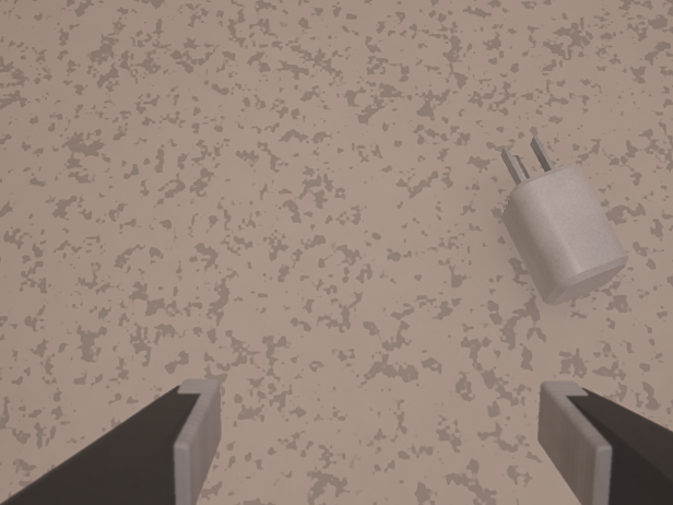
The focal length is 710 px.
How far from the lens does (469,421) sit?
0.26 metres

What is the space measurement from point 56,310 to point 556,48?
24.3 cm

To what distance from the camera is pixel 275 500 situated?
0.844 feet

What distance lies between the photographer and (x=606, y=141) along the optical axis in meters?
0.30

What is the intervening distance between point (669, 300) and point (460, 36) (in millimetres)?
145

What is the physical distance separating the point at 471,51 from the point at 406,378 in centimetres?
15.1

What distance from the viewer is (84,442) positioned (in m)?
0.27

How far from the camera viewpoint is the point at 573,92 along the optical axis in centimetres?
31.0

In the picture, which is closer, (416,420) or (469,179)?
(416,420)

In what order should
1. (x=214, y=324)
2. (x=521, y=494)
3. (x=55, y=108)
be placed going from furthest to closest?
(x=55, y=108) > (x=214, y=324) > (x=521, y=494)

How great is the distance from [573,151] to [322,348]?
135 mm

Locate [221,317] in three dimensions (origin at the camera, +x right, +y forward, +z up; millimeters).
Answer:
(-46, 282, -26)

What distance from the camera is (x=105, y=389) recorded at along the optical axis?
0.27 metres

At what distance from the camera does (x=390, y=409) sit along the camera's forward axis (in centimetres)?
26.7

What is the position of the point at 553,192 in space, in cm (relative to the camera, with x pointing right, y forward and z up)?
(7.8, 25.6, 2.1)

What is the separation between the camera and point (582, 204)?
25.4 cm

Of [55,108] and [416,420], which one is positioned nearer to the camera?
[416,420]
